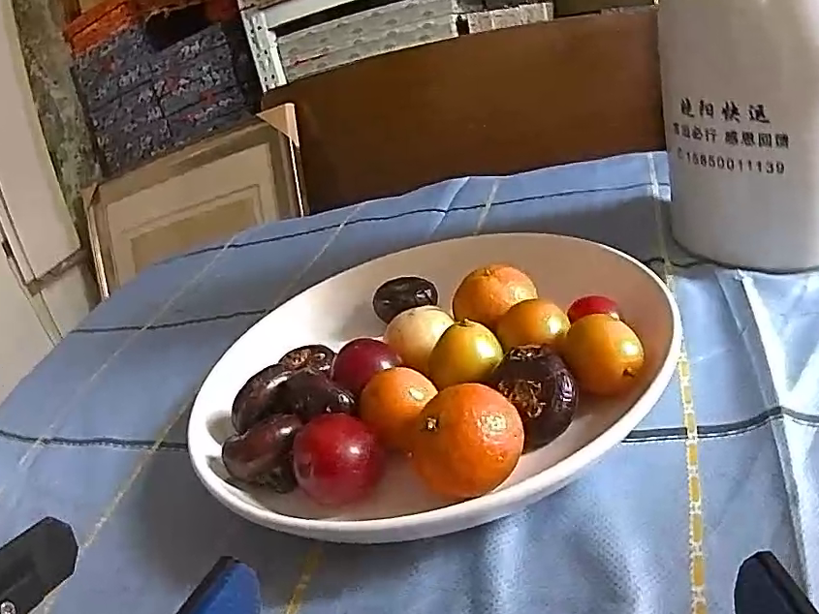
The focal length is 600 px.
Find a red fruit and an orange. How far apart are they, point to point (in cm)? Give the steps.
Red fruit: at (336, 456), depth ≈ 23.2 cm
Orange: at (465, 438), depth ≈ 22.1 cm
Difference across the image ≈ 5.3 cm
Depth difference = 23.2 - 22.1 = 1.1 cm
Distance = sqrt(difference across the image^2 + depth difference^2) = sqrt(5.3^2 + 1.1^2) = 5.4 cm
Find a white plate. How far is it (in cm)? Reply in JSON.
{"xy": [568, 267], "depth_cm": 36.1}
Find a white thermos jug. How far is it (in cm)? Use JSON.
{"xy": [750, 23], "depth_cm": 28.4}
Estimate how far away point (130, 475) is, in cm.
31.8
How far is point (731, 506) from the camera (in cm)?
22.2
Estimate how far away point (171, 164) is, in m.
1.178
